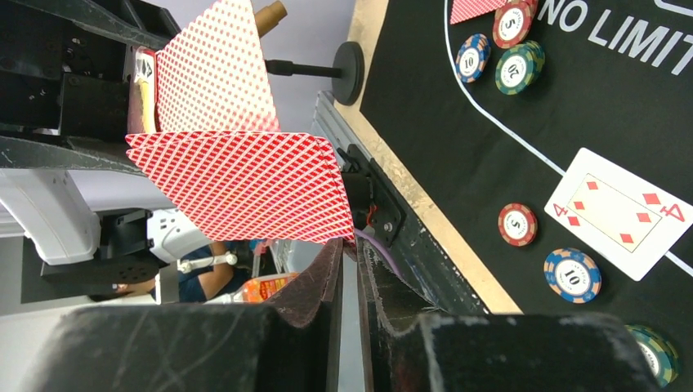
I'm trying to figure out which is closer to the gripper's fingertips, the red-backed card or the blue chip near (572, 274). Which is it?
a) the red-backed card
b) the blue chip
-> a
When the red-backed card is the comparison point, does the red chip near (516, 224) sit closer to the camera or farther from it?
a) closer
b) farther
-> b
Choose left or right: which side of the hand is the red chip near (516, 224) on in the photo?
a) left
b) right
-> b
